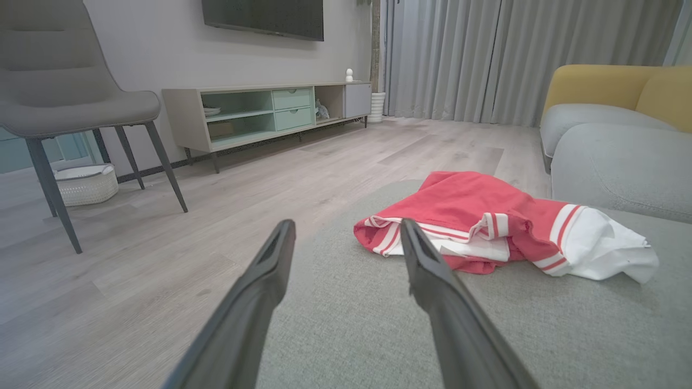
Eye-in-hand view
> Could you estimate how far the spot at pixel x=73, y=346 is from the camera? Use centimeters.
roughly 58.8cm
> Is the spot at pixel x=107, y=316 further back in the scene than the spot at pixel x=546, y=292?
yes
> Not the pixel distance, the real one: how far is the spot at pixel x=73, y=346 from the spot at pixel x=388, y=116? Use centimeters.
roughly 380.7cm
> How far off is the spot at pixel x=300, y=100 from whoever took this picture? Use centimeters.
roughly 210.2cm
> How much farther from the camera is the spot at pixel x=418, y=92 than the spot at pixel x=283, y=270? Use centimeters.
roughly 354.1cm
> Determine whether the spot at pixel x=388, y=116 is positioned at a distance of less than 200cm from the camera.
no
